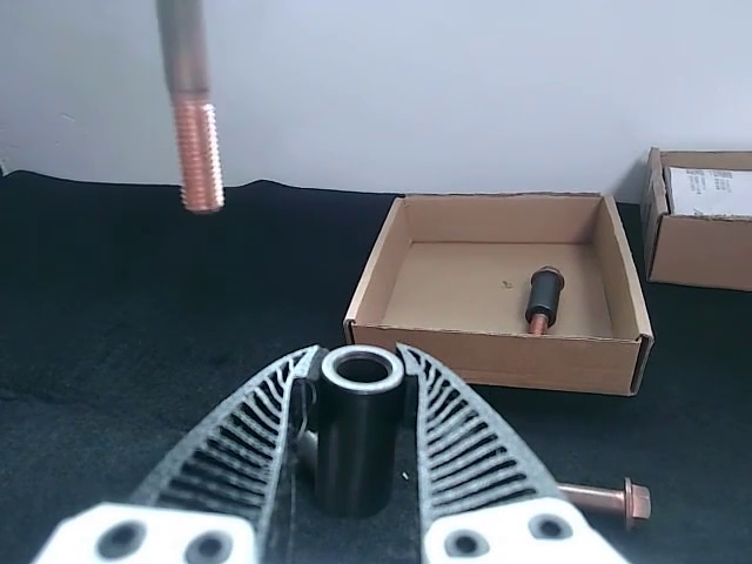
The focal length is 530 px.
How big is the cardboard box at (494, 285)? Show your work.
Physical span ≈ 15.3 cm
Opposite edges: (362, 275), (642, 297)
Span in the image = √((642 − 362)² + (297 − 275)²) = 281 px
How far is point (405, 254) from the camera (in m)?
0.411
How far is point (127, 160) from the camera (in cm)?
58.4
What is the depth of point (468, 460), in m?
0.094
